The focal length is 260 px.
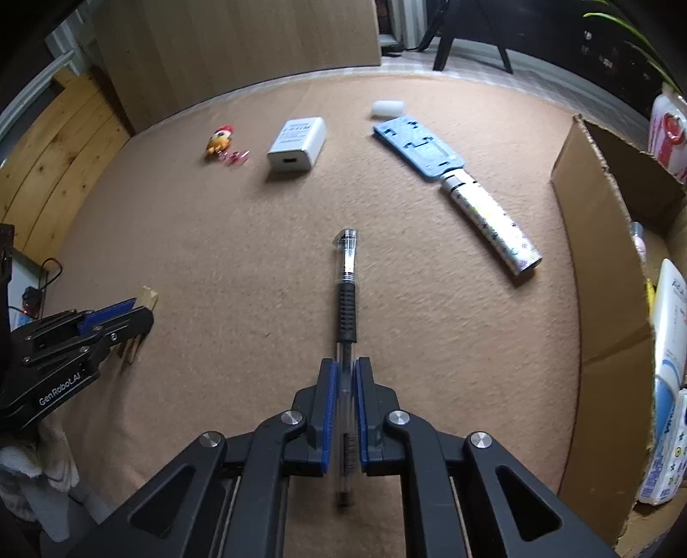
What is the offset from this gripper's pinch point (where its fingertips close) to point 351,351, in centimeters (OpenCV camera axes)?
(0.2, -1.0, 0.0)

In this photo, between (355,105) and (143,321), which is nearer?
(143,321)

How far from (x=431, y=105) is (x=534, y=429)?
282 millimetres

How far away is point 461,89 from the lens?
0.700ft

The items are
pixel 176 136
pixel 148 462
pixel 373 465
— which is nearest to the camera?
pixel 373 465

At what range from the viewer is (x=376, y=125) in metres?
0.19

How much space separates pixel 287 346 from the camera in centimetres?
14.0

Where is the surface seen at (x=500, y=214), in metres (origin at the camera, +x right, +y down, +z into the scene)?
(0.095, -0.051, 0.136)

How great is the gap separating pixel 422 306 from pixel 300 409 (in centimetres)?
8.2

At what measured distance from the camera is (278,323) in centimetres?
14.6

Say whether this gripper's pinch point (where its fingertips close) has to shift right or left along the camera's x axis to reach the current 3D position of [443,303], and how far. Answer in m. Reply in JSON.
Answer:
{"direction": "right", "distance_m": 0.051}

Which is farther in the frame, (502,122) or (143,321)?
(502,122)

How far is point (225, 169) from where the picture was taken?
0.21 metres

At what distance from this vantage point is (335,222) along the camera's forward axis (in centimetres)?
16.4

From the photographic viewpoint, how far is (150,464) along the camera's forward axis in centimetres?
12.2

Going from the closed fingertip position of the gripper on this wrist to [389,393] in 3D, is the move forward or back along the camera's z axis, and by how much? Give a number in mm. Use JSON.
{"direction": "back", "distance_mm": 36}

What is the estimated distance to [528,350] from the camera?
0.377 ft

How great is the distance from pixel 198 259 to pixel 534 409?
0.780 ft

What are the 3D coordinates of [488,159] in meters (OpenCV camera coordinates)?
(0.113, -0.109, 0.166)

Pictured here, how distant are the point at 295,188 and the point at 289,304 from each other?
3.63 inches

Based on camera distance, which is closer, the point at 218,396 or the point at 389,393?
the point at 389,393

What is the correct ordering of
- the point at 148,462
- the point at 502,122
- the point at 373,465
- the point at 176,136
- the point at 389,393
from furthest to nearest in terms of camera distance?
the point at 176,136 > the point at 502,122 > the point at 148,462 > the point at 389,393 > the point at 373,465

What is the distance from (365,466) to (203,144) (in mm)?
347

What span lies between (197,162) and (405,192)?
0.23 metres

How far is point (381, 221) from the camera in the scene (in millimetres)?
159

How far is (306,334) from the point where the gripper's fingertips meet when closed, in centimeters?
2.9

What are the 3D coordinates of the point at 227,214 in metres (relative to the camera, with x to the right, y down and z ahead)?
(-0.092, -0.065, 0.187)
